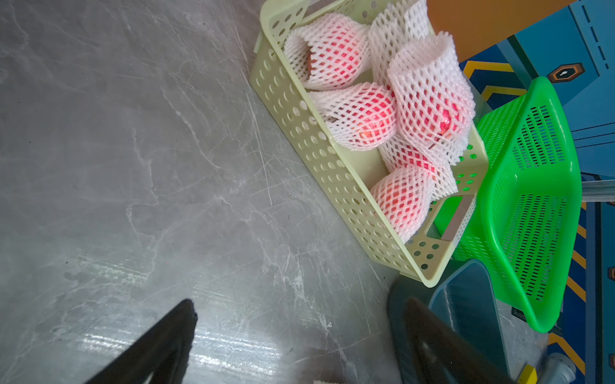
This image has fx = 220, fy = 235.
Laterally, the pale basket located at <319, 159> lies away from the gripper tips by 2.0 centimetres to the right.
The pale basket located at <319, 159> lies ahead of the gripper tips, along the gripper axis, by 14.9 centimetres.
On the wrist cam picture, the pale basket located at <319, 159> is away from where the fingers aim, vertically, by 1.3 centimetres up.
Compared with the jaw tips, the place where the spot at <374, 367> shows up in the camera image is lower.
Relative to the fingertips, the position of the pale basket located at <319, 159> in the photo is higher.
